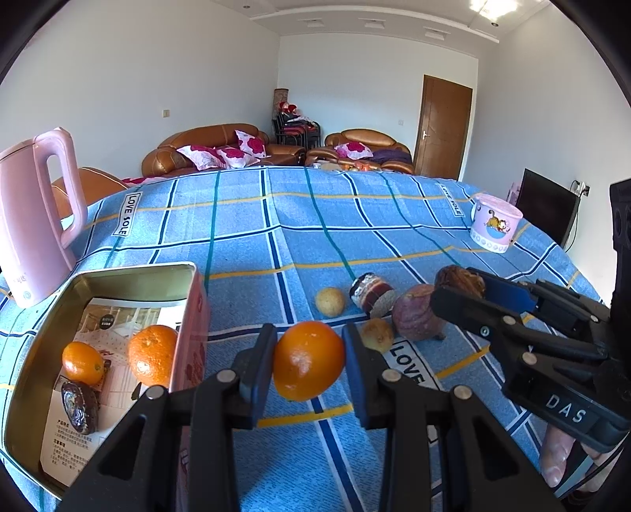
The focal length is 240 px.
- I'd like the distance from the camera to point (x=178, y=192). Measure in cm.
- That's 34.3 cm.
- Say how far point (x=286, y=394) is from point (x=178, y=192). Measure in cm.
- Best guess: 36.6 cm.
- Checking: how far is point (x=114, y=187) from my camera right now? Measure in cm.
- Roughly 76.2 cm from the viewpoint.
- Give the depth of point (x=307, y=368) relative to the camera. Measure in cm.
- The depth is 9.9 cm.
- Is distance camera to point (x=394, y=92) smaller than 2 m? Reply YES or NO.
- NO
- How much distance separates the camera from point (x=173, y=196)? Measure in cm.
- Roughly 33.7 cm.
